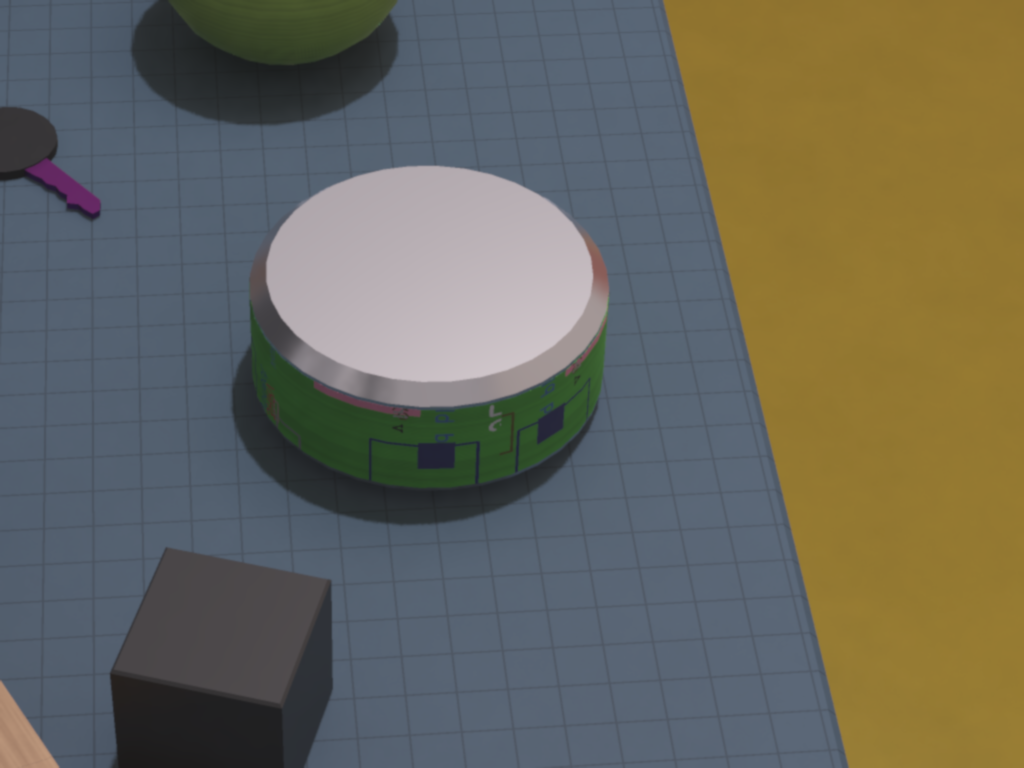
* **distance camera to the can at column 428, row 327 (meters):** 0.67
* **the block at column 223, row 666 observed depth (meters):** 0.59
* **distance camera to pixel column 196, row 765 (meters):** 0.61
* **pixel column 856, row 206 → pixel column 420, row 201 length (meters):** 1.32
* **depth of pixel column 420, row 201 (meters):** 0.70
